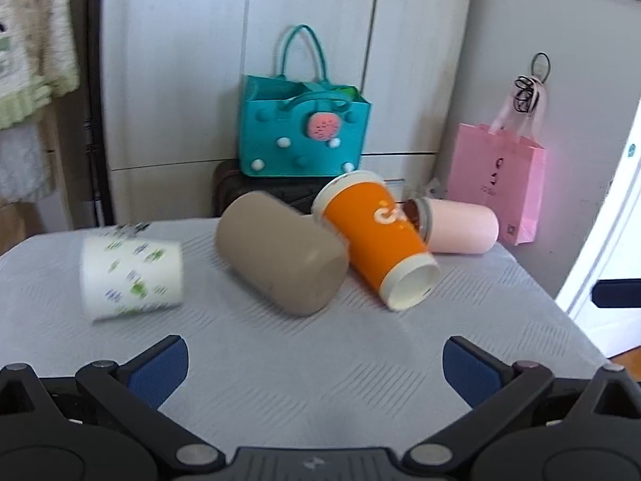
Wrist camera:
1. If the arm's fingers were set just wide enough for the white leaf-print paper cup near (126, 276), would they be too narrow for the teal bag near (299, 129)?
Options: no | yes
yes
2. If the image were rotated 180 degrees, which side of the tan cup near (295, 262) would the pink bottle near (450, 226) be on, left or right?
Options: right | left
left
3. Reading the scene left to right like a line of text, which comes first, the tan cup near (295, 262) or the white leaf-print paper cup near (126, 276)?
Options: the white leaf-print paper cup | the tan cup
the white leaf-print paper cup
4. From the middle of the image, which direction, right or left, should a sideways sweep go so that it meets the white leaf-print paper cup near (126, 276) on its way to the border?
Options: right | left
left
